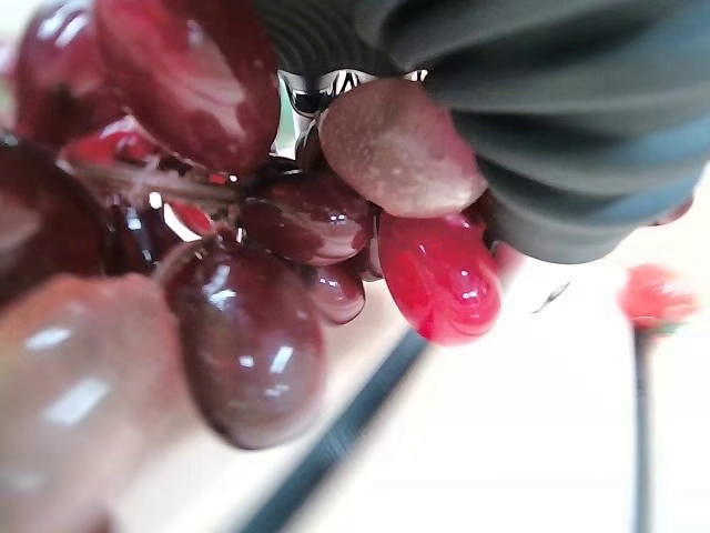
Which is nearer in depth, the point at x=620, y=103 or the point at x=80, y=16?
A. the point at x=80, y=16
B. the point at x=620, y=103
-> B
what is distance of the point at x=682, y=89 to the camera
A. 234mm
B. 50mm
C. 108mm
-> B
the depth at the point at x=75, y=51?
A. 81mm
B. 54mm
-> A
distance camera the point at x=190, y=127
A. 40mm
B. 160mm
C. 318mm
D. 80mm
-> D
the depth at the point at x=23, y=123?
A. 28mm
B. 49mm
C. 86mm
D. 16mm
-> C
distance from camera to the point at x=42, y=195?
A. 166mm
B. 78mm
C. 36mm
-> B
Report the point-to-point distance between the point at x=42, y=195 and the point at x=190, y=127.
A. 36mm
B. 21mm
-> A
